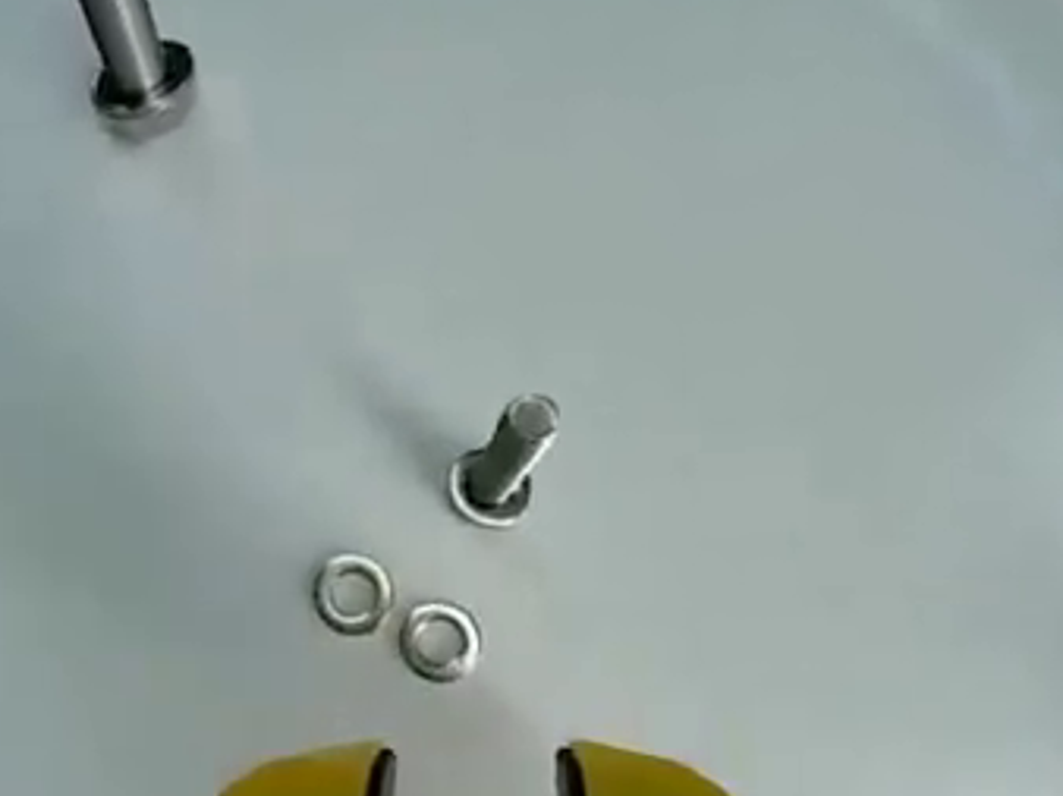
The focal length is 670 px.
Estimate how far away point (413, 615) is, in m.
0.152
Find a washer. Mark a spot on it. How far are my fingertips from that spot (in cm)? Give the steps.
Where the fingertips would meet: at (500, 728), depth: about 12.8 cm
Washer: at (350, 564), depth: about 15.3 cm
Forward = object depth - fingertip depth = 15.3 - 12.8 = 2.5 cm
Right of the fingertips: about -3.3 cm
Down from the fingertips: about -3.0 cm
Distance = sqrt(forward^2 + right^2 + down^2) = sqrt(2.5^2 + (-3.3)^2 + (-3.0)^2) = 5.1 cm
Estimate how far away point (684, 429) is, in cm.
17.1
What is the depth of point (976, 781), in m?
0.150
